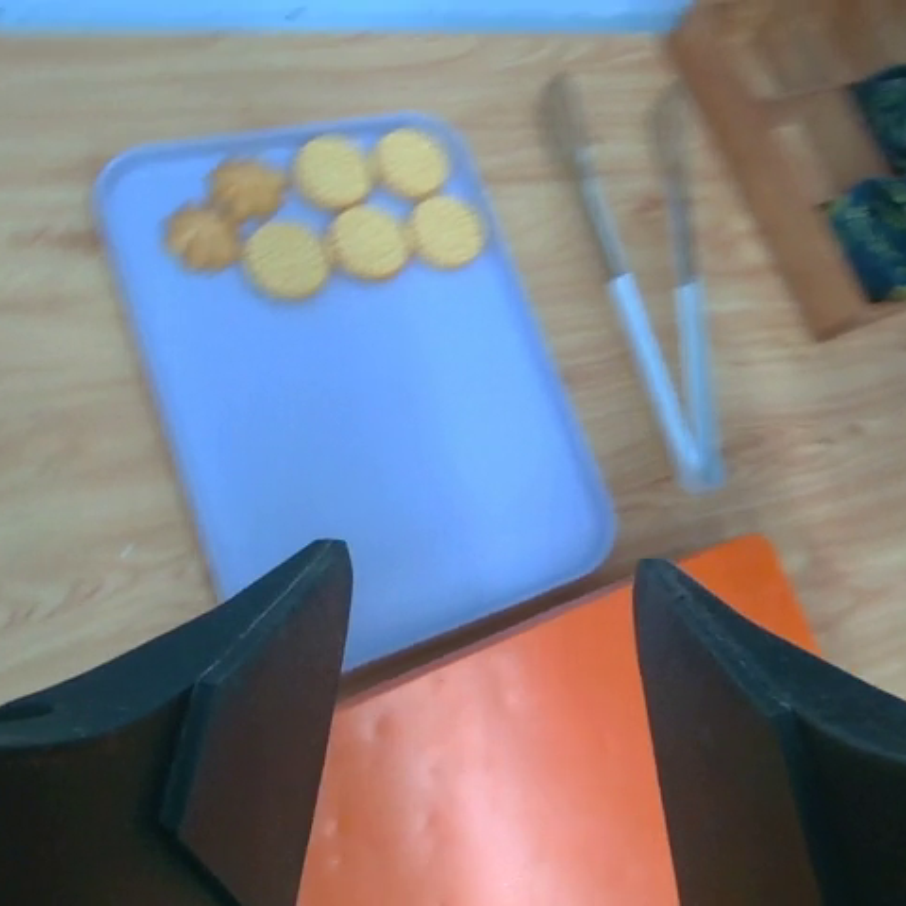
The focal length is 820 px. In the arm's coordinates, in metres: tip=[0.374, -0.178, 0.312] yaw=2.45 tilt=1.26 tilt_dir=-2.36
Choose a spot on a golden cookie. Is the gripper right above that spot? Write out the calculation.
Golden cookie: at (287, 263)
Going straight down, the gripper lands at: (313, 694)
Gap right in the image ≈ -0.039 m
Gap up in the image ≈ 0.231 m
Image right, in the arm's axes = (cos(yaw), sin(yaw)) = (cos(2.45), sin(2.45)) = (-0.770, 0.638)
Image up, in the arm's axes = (-sin(yaw), cos(yaw)) = (-0.638, -0.770)
Move = gap right × image right + gap up × image up = -0.039 × (-0.770, 0.638) + 0.231 × (-0.638, -0.770) = (-0.117, -0.203) m
Goal = tip + move = (0.374, -0.178) + (-0.117, -0.203) = (0.257, -0.381) m
Distance to move = √((-0.117)² + (-0.203)²) = 0.234 m
Lined up (within 0.02 m)? 0.234 ≥ 0.02, so no
